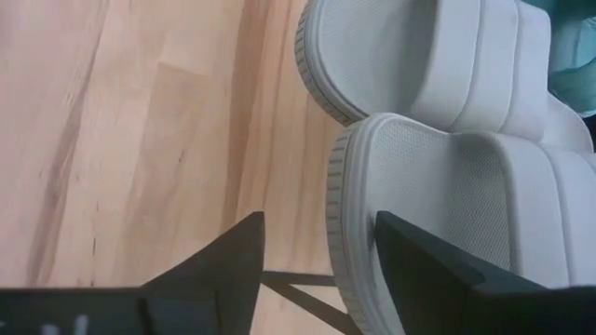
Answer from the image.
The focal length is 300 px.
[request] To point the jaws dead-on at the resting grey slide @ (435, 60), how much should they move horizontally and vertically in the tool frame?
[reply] right: 57 millimetres; up: 54 millimetres
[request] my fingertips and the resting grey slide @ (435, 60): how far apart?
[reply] 97 millimetres
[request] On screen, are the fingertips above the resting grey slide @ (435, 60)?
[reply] no
